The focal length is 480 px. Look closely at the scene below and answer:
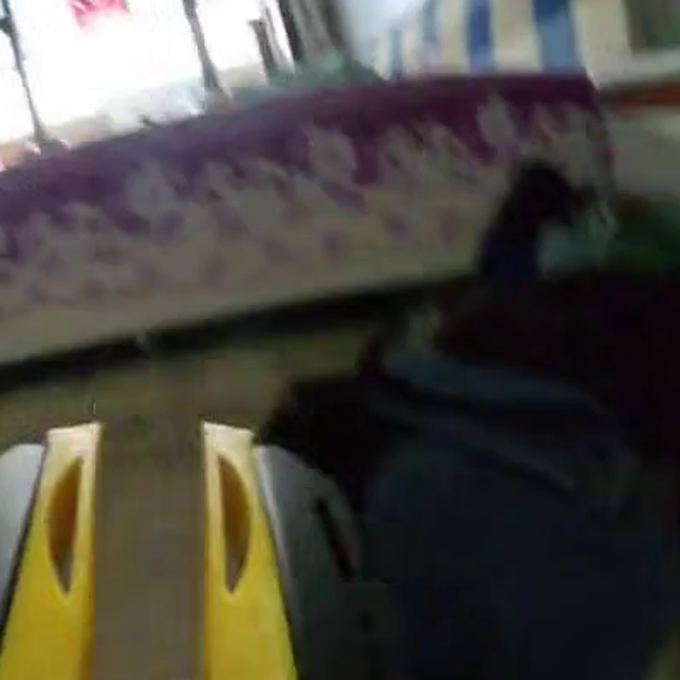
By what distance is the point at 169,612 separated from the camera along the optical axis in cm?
57.1

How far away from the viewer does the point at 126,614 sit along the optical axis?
0.557m

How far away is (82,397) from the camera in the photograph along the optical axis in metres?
1.195

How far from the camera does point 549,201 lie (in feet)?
3.919

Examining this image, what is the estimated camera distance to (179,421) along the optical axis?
1064mm

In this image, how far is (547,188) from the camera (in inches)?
47.73

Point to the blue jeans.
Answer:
(507, 570)
